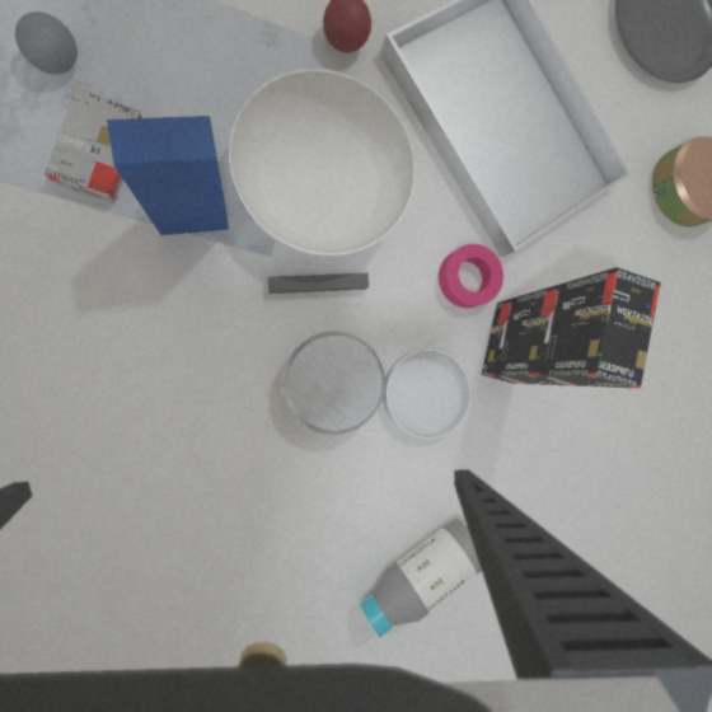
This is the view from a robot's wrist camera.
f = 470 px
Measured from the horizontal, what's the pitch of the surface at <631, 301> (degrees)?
approximately 0 degrees

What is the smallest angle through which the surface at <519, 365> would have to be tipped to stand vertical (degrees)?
approximately 0 degrees

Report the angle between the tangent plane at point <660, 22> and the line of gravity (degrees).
approximately 90 degrees

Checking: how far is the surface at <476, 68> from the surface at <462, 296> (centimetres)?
approximately 23 cm

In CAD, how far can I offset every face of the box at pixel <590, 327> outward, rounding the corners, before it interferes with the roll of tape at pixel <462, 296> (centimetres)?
approximately 1 cm

